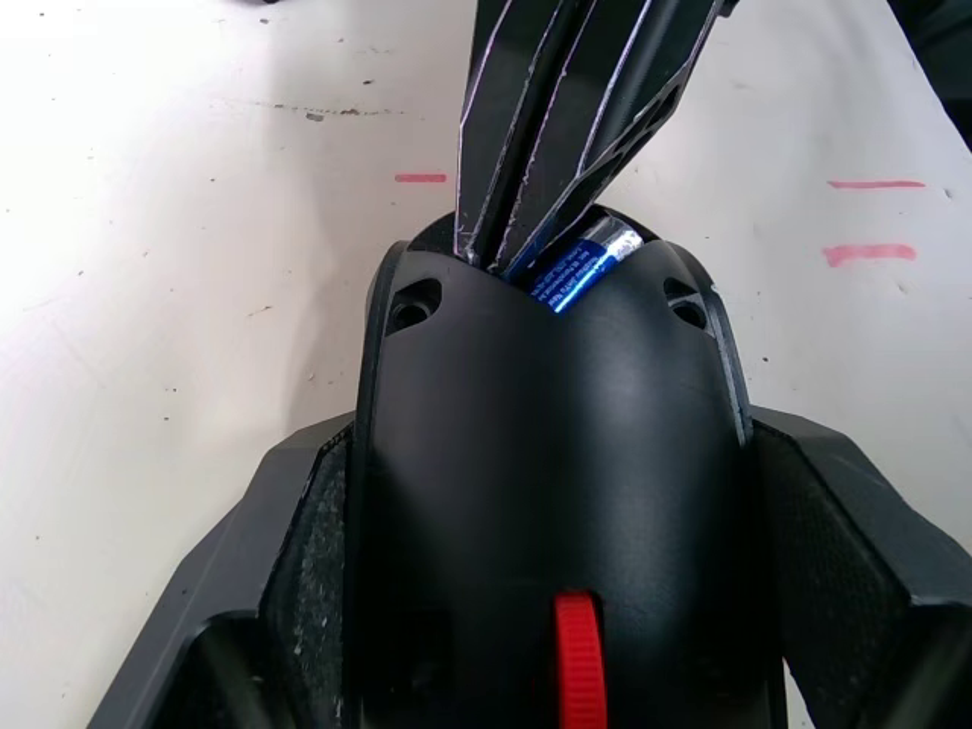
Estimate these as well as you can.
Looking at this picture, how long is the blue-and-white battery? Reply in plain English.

1.8 cm or so.

